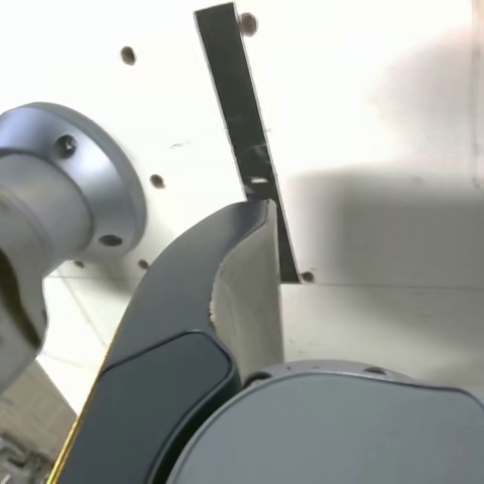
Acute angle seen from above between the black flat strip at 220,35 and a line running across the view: 73 deg
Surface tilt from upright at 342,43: 90 deg
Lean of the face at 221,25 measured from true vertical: 89 deg
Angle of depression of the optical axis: 50 deg
